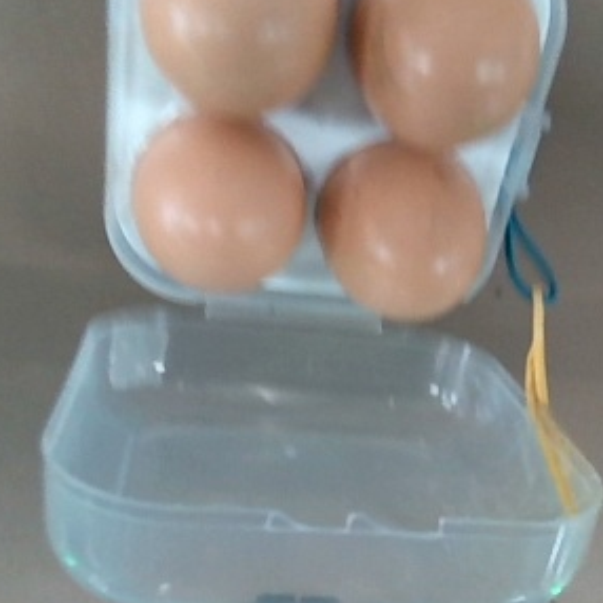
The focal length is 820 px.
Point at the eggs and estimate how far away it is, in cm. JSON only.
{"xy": [239, 9], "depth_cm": 17.7}
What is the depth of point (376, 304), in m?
0.214
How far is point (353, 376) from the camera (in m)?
0.244
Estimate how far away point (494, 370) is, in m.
0.247
